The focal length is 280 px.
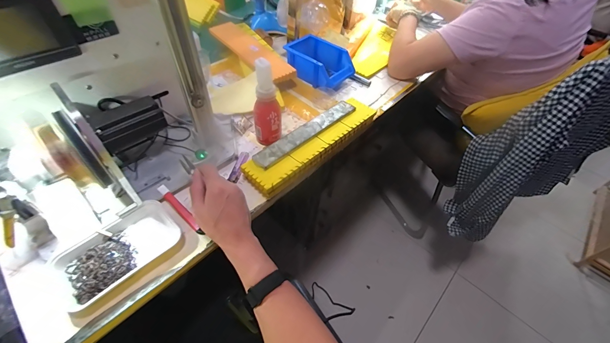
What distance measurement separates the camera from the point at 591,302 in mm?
1121

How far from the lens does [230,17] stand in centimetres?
116.9

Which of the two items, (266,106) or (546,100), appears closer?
(266,106)

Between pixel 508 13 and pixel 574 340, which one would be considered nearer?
pixel 508 13

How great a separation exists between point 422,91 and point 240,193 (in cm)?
81.7

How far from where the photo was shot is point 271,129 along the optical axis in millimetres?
603

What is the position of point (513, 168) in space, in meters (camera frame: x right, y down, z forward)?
(0.592, -0.009, 0.788)

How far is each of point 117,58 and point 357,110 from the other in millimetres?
498

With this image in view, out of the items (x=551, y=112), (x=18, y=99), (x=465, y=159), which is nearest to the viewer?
(x=18, y=99)

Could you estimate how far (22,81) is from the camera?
406 mm

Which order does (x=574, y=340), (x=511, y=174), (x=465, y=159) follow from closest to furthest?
(x=511, y=174)
(x=465, y=159)
(x=574, y=340)

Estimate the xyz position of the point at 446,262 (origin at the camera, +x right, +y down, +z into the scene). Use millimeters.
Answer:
(647, 417, 1270)

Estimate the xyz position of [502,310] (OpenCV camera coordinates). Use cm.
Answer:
(77.4, 54.4, 108.9)

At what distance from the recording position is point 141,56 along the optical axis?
1.669 feet

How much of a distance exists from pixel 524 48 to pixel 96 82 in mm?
988

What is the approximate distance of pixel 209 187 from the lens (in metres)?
0.45

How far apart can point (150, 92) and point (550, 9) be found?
95.8 centimetres

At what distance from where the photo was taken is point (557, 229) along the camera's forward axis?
1399 millimetres

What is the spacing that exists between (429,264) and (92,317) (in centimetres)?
125.9

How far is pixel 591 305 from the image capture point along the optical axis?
1.12 metres

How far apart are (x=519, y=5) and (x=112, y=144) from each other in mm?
953

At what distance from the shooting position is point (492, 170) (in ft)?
2.71

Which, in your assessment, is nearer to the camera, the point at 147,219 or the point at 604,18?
the point at 147,219
